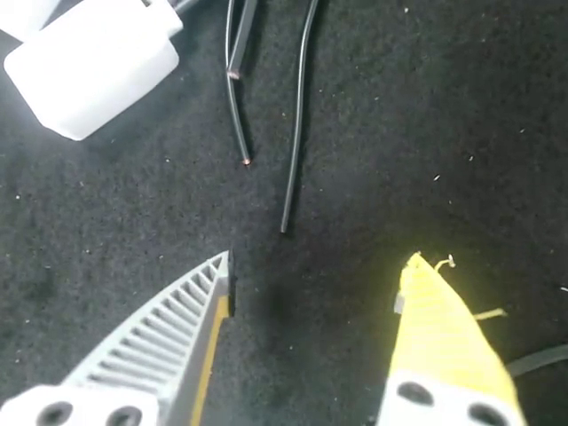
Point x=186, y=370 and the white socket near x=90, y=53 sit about ten centimetres from each other.
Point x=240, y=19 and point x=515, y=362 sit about fifteen centimetres from each other.
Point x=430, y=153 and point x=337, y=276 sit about five centimetres from each other.
